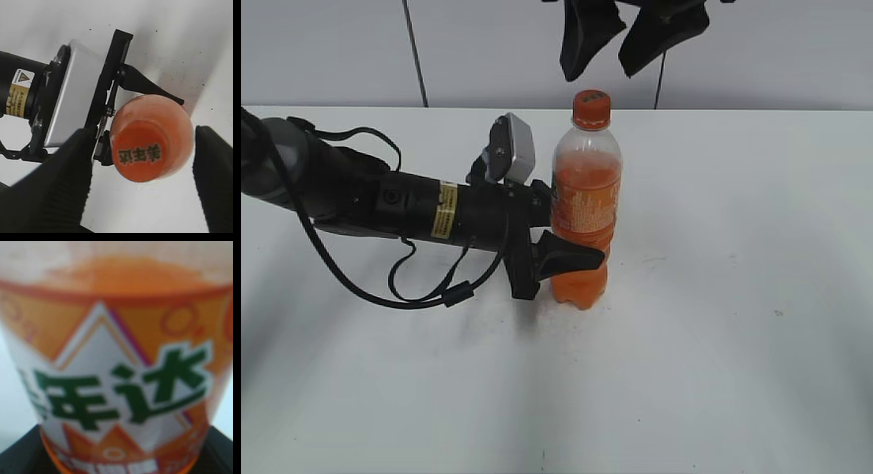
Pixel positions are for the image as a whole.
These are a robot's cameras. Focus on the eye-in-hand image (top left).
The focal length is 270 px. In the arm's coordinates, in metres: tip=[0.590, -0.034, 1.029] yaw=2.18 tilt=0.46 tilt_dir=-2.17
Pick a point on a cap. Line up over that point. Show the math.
Cap: pixel (139, 156)
Going straight down, the gripper lands at: (146, 144)
Error right in the picture ≈ -0.003 m
Error up in the picture ≈ -0.006 m
Picture right, in the arm's axes = (cos(yaw), sin(yaw)) = (cos(2.18), sin(2.18)) = (-0.572, 0.820)
Picture up, in the arm's axes = (-sin(yaw), cos(yaw)) = (-0.820, -0.572)
Move = error right × picture right + error up × picture up = -0.003 × (-0.572, 0.820) + (-0.006) × (-0.820, -0.572) = (0.007, 0.001) m
New position = tip + move = (0.590, -0.034) + (0.007, 0.001) = (0.597, -0.033) m
Distance to move = √(0.007² + 0.001²) = 0.007 m
Lined up before moving (within 0.02 m)? 0.007 < 0.02, so yes
